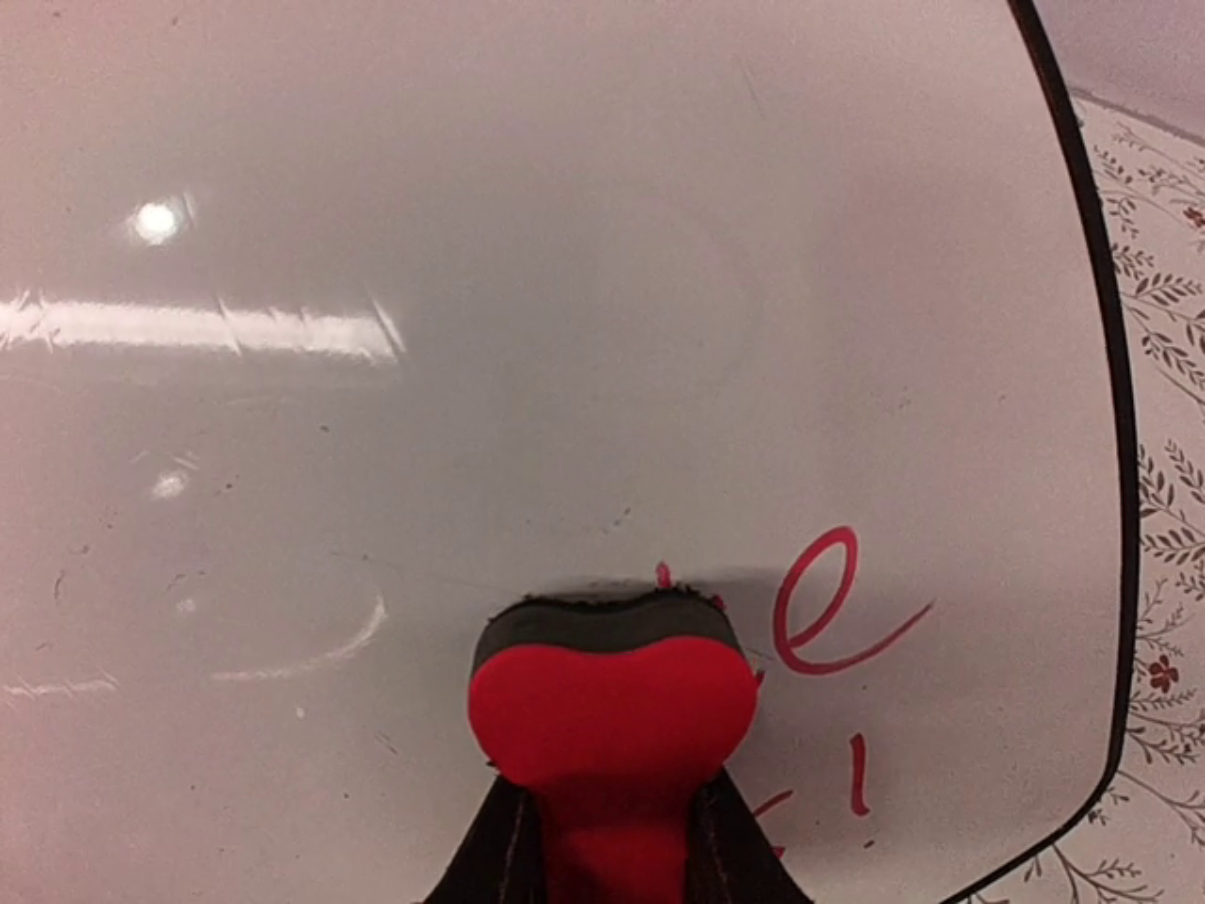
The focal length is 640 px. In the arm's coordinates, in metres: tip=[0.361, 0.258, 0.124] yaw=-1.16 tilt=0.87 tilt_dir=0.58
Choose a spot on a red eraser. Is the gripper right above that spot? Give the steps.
Red eraser: pixel (612, 705)
Where the gripper would land: (614, 777)
Offset right in the image ≈ 0.005 m
Offset up in the image ≈ 0.011 m
Image right, in the arm's axes = (cos(yaw), sin(yaw)) = (cos(-1.16), sin(-1.16)) = (0.399, -0.917)
Image up, in the arm's axes = (-sin(yaw), cos(yaw)) = (0.917, 0.399)
Move = offset right · image right + offset up · image up = 0.005 · (0.399, -0.917) + 0.011 · (0.917, 0.399) = (0.012, 0.000) m
New position = tip + move = (0.361, 0.258) + (0.012, 0.000) = (0.373, 0.258) m
Length of the move = √(0.012² + 0.000²) = 0.012 m
Lined up (within 0.02 m)? 0.012 < 0.02, so yes
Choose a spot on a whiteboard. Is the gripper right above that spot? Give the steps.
Whiteboard: pixel (526, 285)
Where the gripper would land: (614, 777)
Offset right in the image ≈ -0.001 m
Offset up in the image ≈ 0.062 m
Image right, in the arm's axes = (cos(yaw), sin(yaw)) = (cos(-1.16), sin(-1.16)) = (0.399, -0.917)
Image up, in the arm's axes = (-sin(yaw), cos(yaw)) = (0.917, 0.399)
Move = offset right · image right + offset up · image up = -0.001 · (0.399, -0.917) + 0.062 · (0.917, 0.399) = (0.056, 0.026) m
New position = tip + move = (0.361, 0.258) + (0.056, 0.026) = (0.417, 0.284) m
Length of the move = √(0.056² + 0.026²) = 0.062 m
Lined up (within 0.02 m)? 0.062 ≥ 0.02, so no
